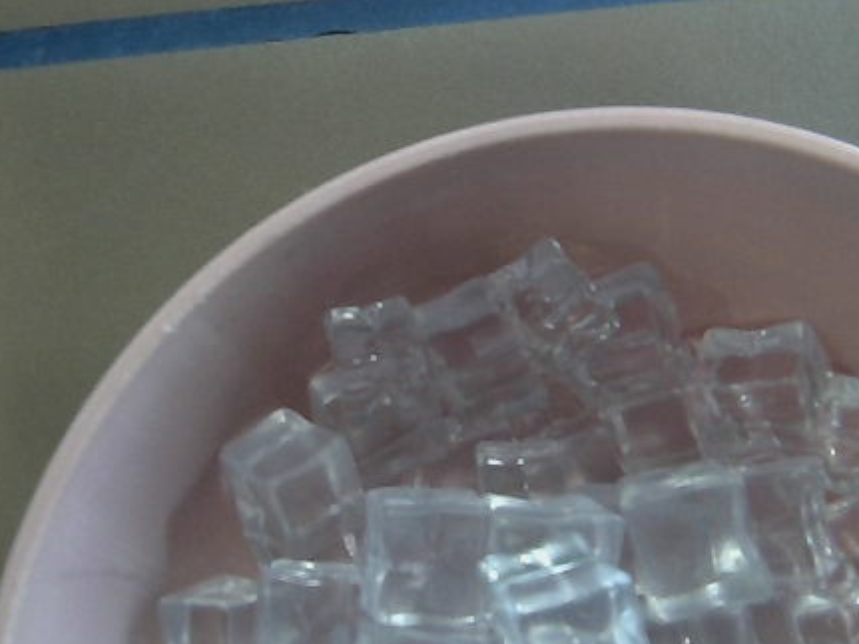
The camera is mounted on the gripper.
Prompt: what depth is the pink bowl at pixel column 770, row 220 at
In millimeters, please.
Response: Roughly 165mm from the viewpoint.

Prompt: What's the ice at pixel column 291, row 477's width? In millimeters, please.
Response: 26mm, roughly.

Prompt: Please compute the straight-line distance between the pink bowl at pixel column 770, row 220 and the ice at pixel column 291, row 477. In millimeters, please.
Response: That's roughly 105mm.

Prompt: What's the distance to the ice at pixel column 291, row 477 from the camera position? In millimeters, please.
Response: About 192mm.

